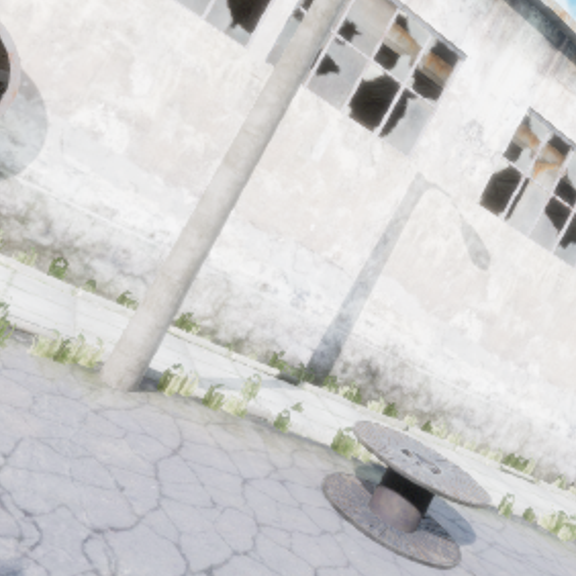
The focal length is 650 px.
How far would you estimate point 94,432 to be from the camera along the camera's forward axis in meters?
7.24

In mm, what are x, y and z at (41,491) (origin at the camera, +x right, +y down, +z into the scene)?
(-1889, 1605, 5728)

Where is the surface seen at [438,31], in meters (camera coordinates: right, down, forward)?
(3.25, -5.52, 13.48)

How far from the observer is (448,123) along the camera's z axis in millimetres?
14031

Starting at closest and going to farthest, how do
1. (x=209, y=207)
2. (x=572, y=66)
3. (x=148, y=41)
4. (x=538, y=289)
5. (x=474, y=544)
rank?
(x=209, y=207) → (x=474, y=544) → (x=148, y=41) → (x=572, y=66) → (x=538, y=289)

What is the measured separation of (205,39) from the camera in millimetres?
12393

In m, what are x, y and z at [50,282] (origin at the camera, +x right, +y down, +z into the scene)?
(-3.89, -0.12, 12.02)

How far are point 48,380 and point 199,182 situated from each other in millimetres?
5946

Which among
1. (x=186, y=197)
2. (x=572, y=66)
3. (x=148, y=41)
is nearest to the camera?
(x=148, y=41)

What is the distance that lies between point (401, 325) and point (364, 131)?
4.48 m

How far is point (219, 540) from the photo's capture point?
245 inches

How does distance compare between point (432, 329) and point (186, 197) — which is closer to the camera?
point (186, 197)

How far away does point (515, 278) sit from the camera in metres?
15.5

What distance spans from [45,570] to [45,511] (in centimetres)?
73

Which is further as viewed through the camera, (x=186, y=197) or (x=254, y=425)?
(x=186, y=197)

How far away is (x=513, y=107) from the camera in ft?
47.1

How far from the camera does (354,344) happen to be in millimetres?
14673

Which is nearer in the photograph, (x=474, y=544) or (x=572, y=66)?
(x=474, y=544)

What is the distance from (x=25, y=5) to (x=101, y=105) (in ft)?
6.15

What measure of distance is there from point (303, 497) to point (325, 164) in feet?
24.5

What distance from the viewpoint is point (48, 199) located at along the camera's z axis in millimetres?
12394

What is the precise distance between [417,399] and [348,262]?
391cm

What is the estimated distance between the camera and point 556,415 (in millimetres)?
16823
